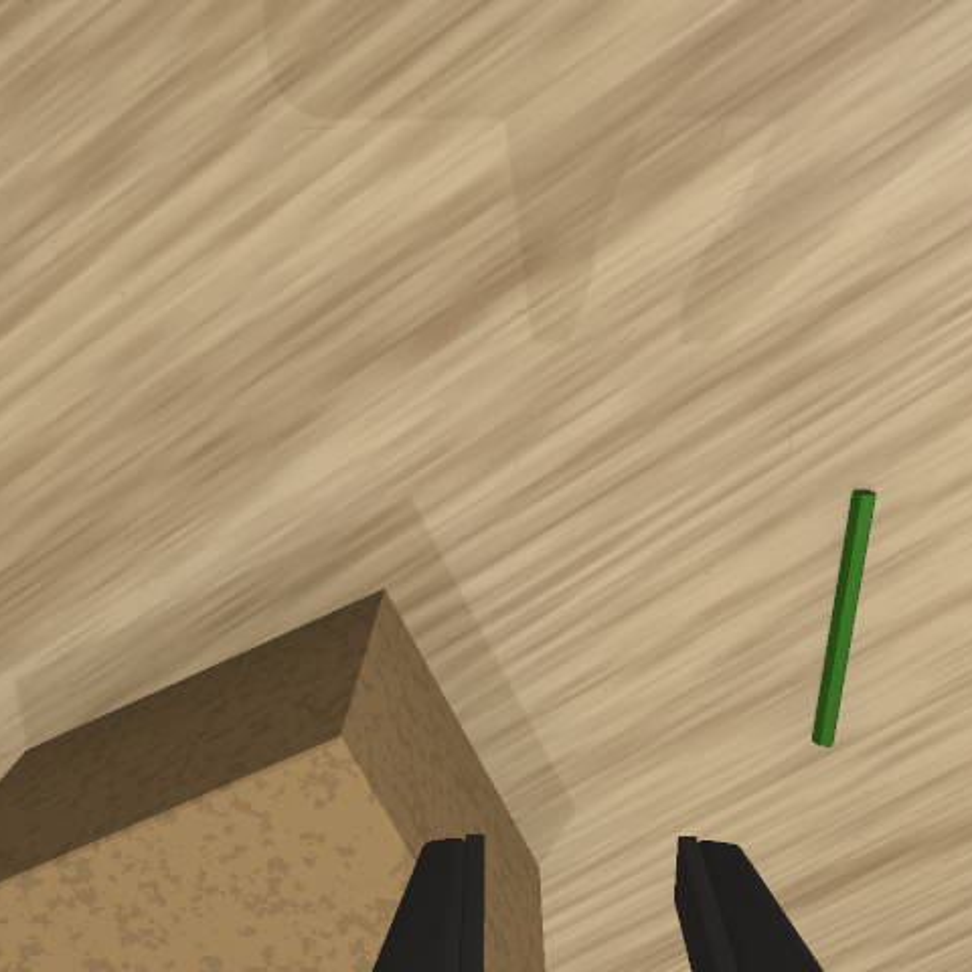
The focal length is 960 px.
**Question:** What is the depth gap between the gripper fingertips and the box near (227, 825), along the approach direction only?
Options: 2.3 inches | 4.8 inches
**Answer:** 2.3 inches

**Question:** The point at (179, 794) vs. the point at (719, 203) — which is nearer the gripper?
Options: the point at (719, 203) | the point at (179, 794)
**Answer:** the point at (179, 794)

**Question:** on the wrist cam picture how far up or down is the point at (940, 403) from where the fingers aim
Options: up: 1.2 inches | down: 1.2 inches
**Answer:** up: 1.2 inches

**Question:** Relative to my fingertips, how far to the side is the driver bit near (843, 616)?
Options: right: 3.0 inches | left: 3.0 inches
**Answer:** right: 3.0 inches

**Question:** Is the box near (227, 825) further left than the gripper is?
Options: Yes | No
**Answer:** Yes

